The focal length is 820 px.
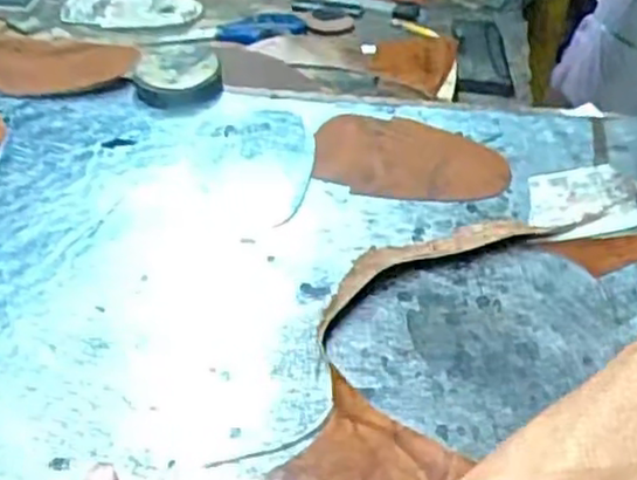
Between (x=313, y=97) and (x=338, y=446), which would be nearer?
(x=338, y=446)

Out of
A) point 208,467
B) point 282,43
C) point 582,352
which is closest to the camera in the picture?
point 208,467

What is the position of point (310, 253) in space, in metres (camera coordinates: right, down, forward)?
(-0.006, 0.009, 0.587)

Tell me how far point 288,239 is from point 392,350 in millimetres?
126

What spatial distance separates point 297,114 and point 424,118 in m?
0.111

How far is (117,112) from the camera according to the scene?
0.716 meters

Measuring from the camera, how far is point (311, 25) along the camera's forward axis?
0.886 meters

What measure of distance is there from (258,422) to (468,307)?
16.0cm

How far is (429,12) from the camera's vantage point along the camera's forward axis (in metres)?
0.944

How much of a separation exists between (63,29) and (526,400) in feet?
2.130

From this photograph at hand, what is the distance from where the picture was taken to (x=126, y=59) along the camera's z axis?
81.0cm

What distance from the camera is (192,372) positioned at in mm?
502

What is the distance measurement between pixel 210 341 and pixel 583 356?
230 millimetres

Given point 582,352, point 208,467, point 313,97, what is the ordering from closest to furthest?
1. point 208,467
2. point 582,352
3. point 313,97

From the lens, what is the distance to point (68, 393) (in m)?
0.488

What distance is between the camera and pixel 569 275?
1.836 feet

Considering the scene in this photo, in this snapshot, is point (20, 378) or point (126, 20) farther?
point (126, 20)

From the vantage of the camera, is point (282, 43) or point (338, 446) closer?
point (338, 446)

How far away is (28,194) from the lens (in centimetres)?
63.6

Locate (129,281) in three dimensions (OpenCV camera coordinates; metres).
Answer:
(-0.127, 0.028, 0.562)

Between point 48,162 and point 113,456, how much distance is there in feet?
0.973

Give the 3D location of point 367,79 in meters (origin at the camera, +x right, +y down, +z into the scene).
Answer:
(0.048, -0.158, 0.799)

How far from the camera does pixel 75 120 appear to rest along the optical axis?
2.339 feet
